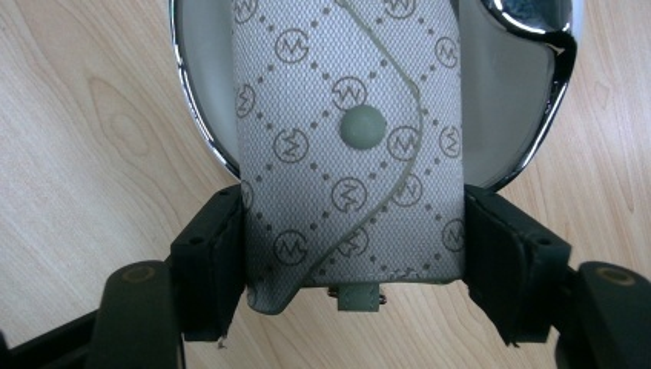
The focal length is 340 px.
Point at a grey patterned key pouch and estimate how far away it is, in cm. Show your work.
Position in the image: (349, 145)
Edges: (239, 157), (460, 150)
Apparent span = √((460 - 239)² + (157 - 150)²) = 221 px
Physical span ≈ 5.4 cm
Distance from the camera = focal length · physical span / apparent span = 340 · 5.4 / 221 = 8.3 cm
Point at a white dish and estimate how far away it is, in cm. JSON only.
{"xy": [195, 116], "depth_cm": 11.6}
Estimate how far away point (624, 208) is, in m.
0.26
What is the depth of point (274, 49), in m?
0.08
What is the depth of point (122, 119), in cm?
17.3
